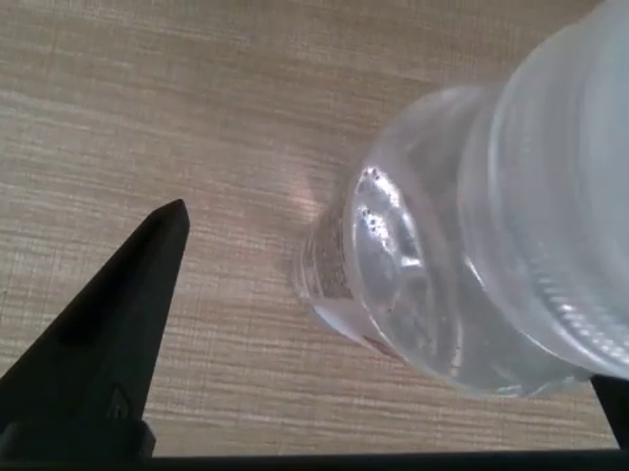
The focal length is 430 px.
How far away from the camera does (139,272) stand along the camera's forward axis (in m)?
0.093

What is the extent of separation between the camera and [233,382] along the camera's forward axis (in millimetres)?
214

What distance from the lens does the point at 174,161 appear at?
8.91 inches

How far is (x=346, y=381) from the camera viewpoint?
22.2 cm

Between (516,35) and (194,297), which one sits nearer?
(194,297)

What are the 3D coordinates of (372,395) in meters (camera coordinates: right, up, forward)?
(0.031, -0.084, 0.223)

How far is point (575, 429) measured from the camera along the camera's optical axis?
9.28 inches

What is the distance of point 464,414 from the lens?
228 mm

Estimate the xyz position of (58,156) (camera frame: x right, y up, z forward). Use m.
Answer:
(-0.131, 0.041, 0.219)

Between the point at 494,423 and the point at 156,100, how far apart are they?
25.3cm

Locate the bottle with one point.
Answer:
(530, 236)

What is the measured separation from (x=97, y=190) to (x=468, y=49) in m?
0.230

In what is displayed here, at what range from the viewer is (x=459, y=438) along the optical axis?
0.741 ft

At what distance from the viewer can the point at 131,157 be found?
8.81 inches

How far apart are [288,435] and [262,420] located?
1.5cm

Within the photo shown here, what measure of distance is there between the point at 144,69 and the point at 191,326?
0.140 meters
